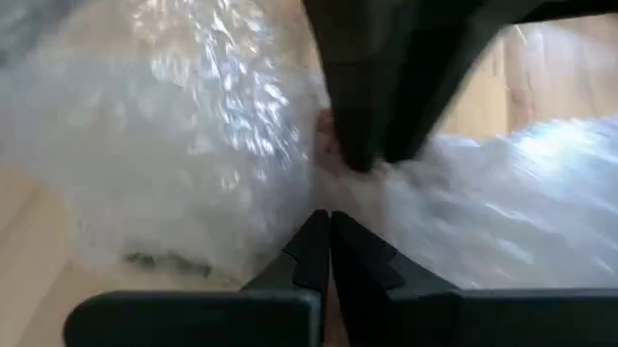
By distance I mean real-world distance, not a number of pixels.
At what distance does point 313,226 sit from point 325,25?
6.3 centimetres

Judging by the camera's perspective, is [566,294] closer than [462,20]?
Yes

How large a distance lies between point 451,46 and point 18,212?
248 mm

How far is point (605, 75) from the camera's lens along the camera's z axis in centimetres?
32.2

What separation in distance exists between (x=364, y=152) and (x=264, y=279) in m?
0.061

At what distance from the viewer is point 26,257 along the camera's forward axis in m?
0.180

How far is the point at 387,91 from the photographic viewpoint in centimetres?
9.9

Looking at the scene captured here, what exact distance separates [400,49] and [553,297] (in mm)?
78

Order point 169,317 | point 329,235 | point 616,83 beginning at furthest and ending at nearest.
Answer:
point 616,83, point 329,235, point 169,317

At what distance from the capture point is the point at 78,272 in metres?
0.181

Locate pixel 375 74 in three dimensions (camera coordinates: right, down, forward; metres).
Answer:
(0.020, -0.029, 0.095)

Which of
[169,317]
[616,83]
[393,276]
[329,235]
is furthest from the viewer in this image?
[616,83]

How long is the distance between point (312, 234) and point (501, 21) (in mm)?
91

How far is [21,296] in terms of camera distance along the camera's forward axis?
172 millimetres

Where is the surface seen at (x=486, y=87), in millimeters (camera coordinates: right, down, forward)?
(162, -79, 288)

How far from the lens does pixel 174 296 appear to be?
35mm

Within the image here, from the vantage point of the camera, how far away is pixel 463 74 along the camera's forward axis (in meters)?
0.105

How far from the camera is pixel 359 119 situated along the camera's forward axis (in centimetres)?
10.4

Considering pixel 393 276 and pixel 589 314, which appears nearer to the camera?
pixel 589 314

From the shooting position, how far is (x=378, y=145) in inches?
4.28

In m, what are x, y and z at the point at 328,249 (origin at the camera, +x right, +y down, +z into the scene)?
(0.005, 0.019, 0.077)

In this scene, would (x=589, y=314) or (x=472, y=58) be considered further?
(x=472, y=58)
